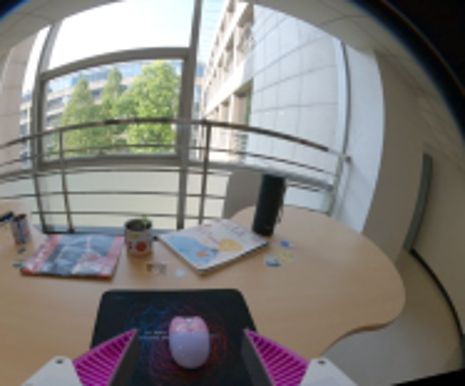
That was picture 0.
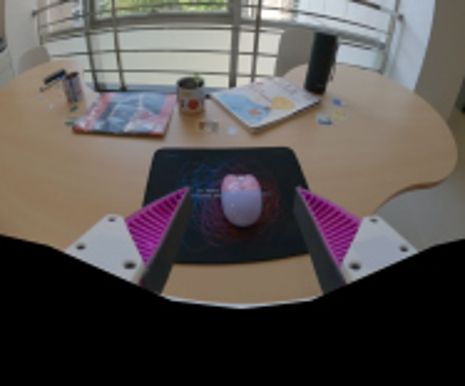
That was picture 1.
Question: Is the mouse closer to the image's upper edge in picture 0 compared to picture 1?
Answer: No.

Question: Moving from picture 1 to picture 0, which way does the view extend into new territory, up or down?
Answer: Up.

